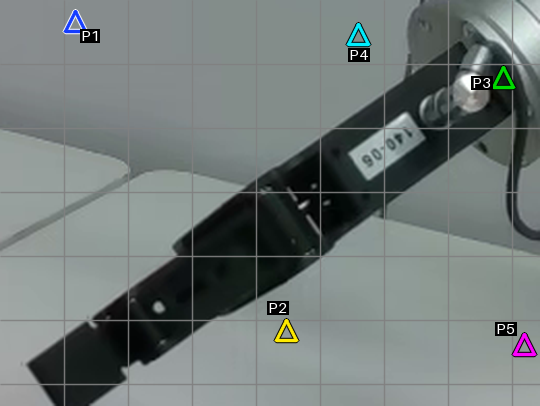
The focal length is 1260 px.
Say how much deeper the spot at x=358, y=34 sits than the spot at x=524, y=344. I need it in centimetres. 18.0 centimeters
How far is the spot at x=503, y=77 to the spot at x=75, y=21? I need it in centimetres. 52.9 centimeters
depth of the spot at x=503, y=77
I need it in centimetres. 39.3 centimeters
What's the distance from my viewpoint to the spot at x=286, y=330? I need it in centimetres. 62.1 centimeters
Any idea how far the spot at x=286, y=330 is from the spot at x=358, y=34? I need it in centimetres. 27.5 centimeters
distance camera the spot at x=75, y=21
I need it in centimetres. 87.1 centimeters
